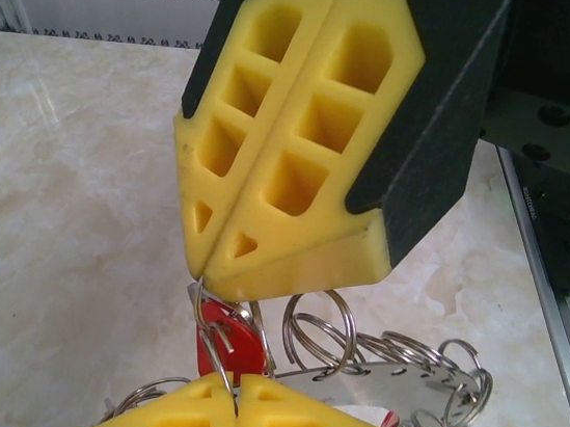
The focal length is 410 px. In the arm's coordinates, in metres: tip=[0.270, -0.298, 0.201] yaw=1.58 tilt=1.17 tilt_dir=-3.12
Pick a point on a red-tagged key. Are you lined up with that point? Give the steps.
Red-tagged key: at (247, 356)
Where the gripper would land if it went straight down: below the picture
Offset right in the picture ≈ 0.002 m
Offset up in the picture ≈ 0.011 m
Picture right, in the arm's axes = (cos(yaw), sin(yaw)) = (cos(1.58), sin(1.58)) = (-0.009, 1.000)
Picture up, in the arm's axes = (-sin(yaw), cos(yaw)) = (-1.000, -0.009)
Move = offset right × picture right + offset up × picture up = 0.002 × (-0.009, 1.000) + 0.011 × (-1.000, -0.009) = (-0.011, 0.002) m
Goal = tip + move = (0.270, -0.298) + (-0.011, 0.002) = (0.259, -0.296) m
Length of the move = √((-0.011)² + 0.002²) = 0.011 m
Lined up (within 0.02 m)? 0.011 < 0.02, so yes
